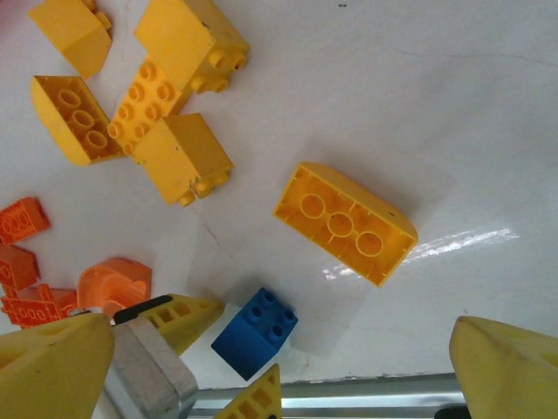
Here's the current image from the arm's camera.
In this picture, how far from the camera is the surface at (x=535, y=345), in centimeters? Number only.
7.4
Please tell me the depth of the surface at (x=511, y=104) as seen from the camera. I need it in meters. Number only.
0.137
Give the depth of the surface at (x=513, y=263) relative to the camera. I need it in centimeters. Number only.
15.4
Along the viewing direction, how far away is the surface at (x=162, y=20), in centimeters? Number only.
15.7
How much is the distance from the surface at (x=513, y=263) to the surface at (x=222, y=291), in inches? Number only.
6.7
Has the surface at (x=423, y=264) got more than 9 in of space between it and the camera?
No
